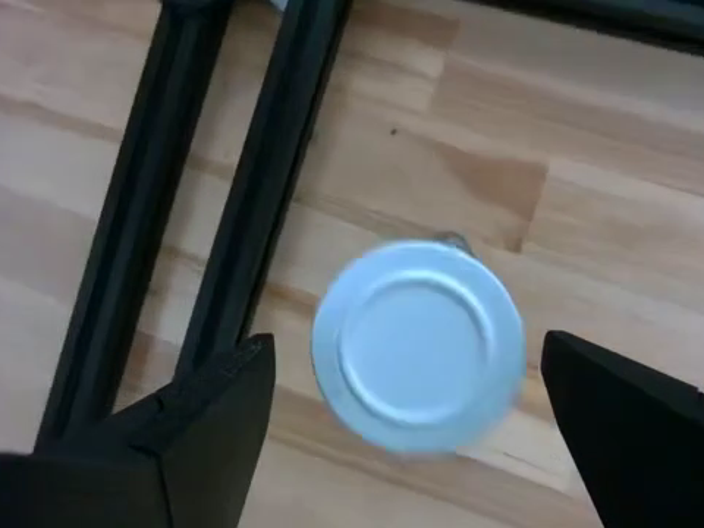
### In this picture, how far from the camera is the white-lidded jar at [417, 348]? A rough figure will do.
10cm

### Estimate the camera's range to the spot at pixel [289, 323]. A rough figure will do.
21cm

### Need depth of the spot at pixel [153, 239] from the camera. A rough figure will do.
22cm

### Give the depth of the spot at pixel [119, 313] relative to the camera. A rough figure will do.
21cm

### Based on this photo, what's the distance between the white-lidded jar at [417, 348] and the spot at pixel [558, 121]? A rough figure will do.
14cm

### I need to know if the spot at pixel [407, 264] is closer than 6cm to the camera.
No

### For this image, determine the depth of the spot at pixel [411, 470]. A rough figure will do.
20cm

